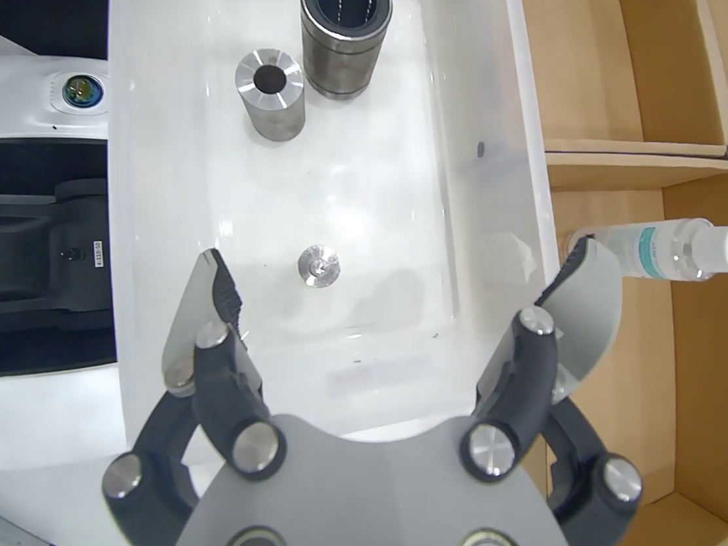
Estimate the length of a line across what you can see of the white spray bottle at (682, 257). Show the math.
Actual size ≈ 3.9 cm
Edge pixels: (682, 218), (682, 281)
Size in the image = 281 - 218 = 63 px
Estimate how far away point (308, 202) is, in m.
0.228
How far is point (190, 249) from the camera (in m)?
0.199
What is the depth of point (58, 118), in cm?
37.9
